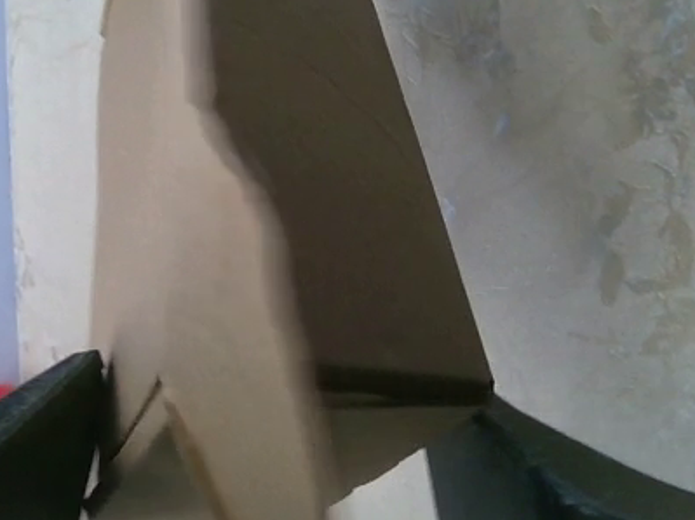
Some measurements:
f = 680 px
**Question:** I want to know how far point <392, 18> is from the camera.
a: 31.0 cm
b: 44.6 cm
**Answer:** a

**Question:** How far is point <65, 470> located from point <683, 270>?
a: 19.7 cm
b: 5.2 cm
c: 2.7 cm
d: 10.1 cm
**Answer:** a

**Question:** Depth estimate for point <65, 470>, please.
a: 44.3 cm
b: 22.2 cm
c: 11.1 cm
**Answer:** c

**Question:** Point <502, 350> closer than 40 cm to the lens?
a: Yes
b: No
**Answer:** a

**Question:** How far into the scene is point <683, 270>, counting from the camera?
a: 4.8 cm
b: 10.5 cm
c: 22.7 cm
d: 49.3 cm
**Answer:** c

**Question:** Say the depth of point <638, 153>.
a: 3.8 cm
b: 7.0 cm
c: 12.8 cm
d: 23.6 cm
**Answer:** d

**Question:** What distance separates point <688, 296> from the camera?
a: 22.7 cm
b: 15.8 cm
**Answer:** a

